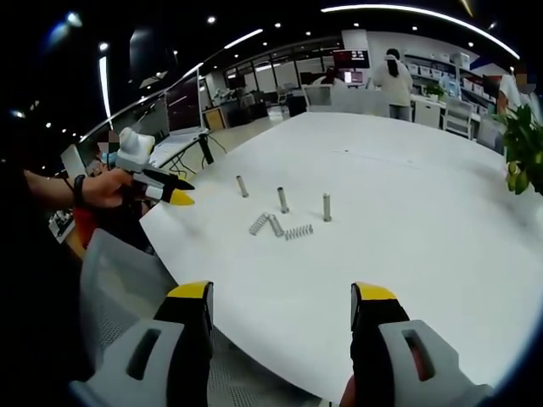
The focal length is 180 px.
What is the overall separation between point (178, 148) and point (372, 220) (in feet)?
1.941

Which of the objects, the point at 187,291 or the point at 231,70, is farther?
the point at 231,70

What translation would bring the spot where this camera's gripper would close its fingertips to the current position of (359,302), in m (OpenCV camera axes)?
(0.040, -0.009, -0.044)

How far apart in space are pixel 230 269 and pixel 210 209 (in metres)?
0.203

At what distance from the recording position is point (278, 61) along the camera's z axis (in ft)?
14.358

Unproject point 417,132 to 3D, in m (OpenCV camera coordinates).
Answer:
(0.676, -0.361, 0.619)

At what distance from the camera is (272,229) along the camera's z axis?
1.130 ft

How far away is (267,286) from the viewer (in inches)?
9.98

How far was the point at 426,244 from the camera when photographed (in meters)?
0.232

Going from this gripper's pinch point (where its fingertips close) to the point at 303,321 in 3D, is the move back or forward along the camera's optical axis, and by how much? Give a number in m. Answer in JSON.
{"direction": "forward", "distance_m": 0.075}

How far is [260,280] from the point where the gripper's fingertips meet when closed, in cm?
15.1

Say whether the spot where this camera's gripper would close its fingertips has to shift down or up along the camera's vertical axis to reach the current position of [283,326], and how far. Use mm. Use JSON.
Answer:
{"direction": "down", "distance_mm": 97}

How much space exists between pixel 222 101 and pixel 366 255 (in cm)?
578.8

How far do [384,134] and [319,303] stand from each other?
72.3 cm

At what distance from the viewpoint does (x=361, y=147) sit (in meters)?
0.551

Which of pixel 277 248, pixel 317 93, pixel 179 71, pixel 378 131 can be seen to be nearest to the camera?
pixel 277 248

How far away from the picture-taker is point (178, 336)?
5.0cm

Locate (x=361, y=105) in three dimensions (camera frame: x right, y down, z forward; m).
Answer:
(0.610, -0.753, 1.074)

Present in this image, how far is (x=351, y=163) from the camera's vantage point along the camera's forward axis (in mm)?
482

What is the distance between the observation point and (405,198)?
328 mm

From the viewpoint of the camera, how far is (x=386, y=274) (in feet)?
0.724

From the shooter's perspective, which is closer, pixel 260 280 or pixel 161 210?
pixel 260 280

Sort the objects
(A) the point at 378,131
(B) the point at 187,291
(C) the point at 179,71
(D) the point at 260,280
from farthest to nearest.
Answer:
1. (C) the point at 179,71
2. (A) the point at 378,131
3. (D) the point at 260,280
4. (B) the point at 187,291

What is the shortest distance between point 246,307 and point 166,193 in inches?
9.56

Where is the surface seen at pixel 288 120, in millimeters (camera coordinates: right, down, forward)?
(59, -535, 1021)

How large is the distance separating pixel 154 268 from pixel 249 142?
2.252 feet
